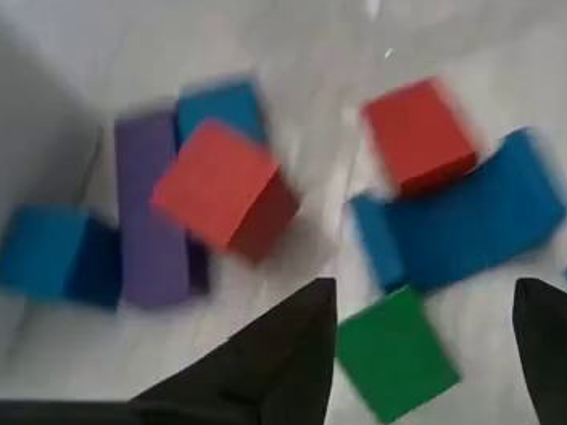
Q1. How much is the distance from the spot at pixel (168, 86) to the green cube @ (393, 354)?
A1. approximately 5.9 inches

Q2. What's the z-distance of the spot at pixel (168, 86) from the camera?
A2. approximately 9.1 inches

Q3. please estimate depth for the spot at pixel (206, 393)
A3. approximately 2.5 inches

